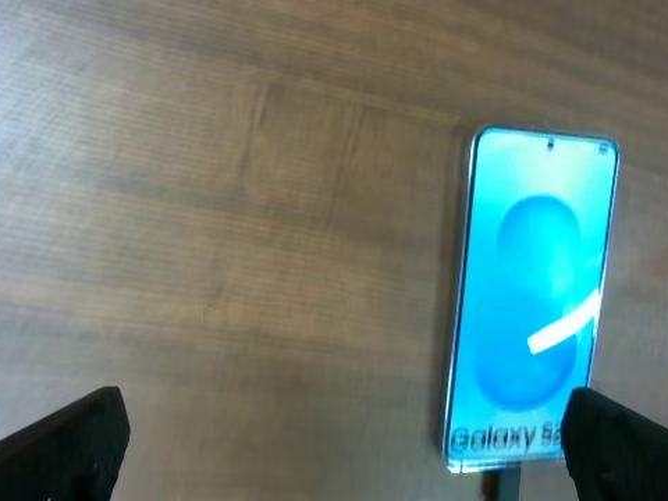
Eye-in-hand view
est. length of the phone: 147 mm
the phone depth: 188 mm
